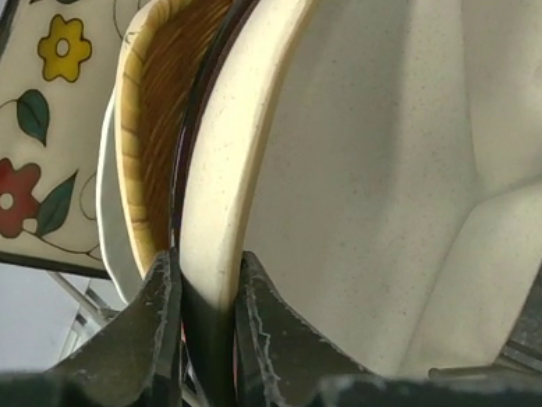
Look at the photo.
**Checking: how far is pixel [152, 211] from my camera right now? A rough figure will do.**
I'd say 212 millimetres.

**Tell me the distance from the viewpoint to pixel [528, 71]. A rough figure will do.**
About 208 millimetres.

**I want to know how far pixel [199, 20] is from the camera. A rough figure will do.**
It's roughly 205 millimetres from the lens.

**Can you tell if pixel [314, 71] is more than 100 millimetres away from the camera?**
Yes

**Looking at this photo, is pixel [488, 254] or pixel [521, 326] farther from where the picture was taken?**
Farther: pixel [521, 326]

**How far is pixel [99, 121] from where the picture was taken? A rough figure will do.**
Roughly 322 millimetres.

